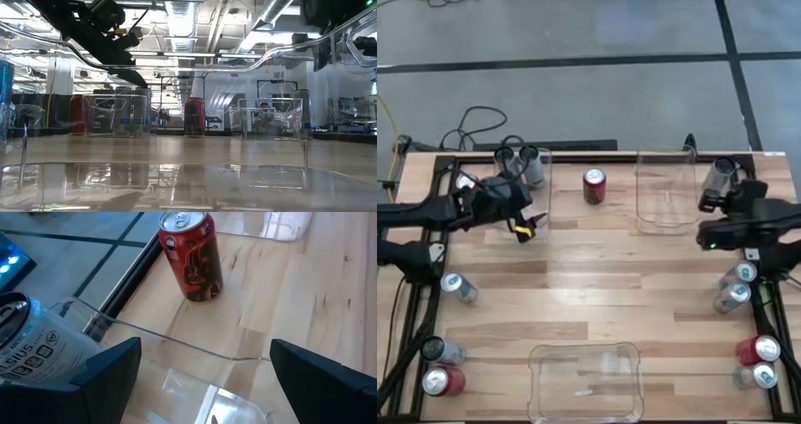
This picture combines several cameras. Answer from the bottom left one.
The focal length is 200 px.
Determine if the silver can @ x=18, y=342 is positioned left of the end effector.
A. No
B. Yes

B

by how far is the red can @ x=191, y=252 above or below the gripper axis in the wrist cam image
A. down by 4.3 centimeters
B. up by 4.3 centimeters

B

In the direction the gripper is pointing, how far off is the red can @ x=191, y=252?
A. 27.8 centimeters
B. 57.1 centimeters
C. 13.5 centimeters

C

